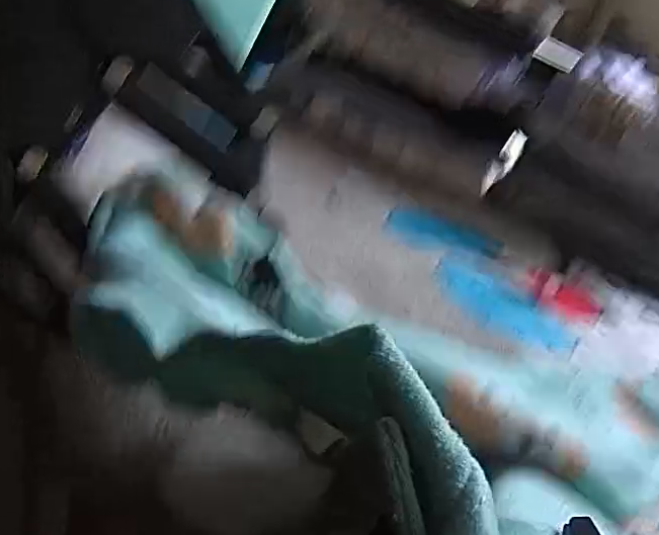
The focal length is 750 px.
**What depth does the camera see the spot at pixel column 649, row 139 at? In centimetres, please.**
Roughly 65.6 centimetres from the viewpoint.

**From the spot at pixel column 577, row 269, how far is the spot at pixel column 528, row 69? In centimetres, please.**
roughly 22.0 centimetres

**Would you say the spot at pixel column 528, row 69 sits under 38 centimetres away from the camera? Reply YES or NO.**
NO

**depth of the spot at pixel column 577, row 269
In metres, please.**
Maybe 0.706 metres.

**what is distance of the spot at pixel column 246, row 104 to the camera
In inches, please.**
Roughly 10.2 inches.

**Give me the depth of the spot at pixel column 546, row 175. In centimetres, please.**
76.3 centimetres or so.

